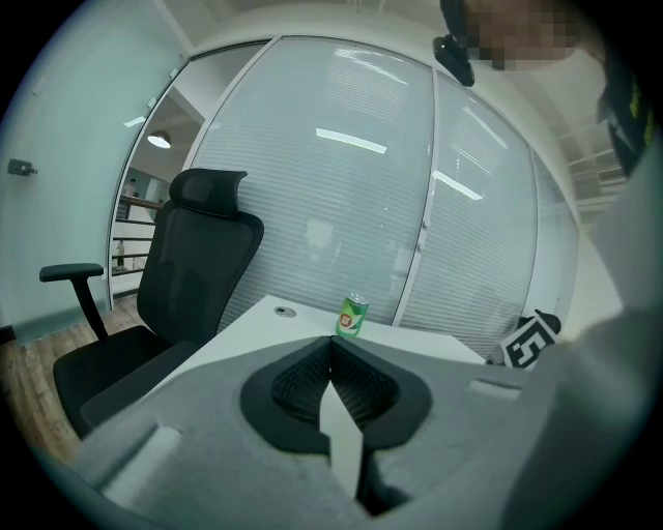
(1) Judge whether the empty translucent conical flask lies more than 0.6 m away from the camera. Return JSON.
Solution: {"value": null}
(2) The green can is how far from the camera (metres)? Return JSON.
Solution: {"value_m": 0.37}
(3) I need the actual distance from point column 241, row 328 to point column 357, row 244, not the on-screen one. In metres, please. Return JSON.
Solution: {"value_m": 0.46}
